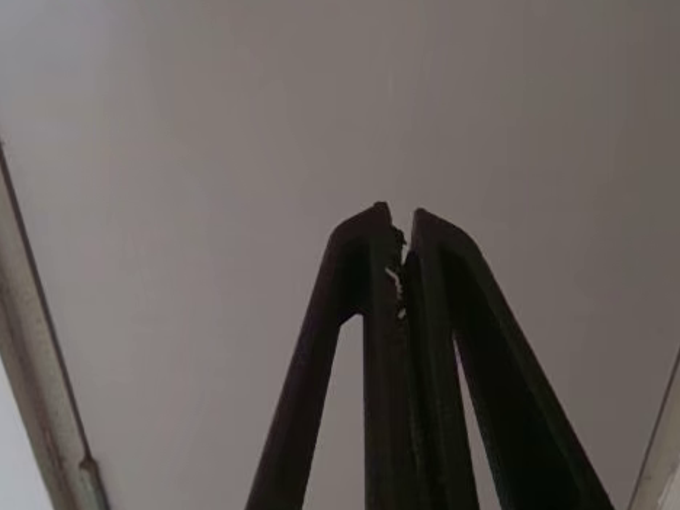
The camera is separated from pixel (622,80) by 59.9 centimetres.
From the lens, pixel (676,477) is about 84.1 centimetres away.
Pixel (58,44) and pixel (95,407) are 32.6 centimetres apart.
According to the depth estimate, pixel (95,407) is 77.0 centimetres from the camera.
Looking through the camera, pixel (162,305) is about 70.0 centimetres away.
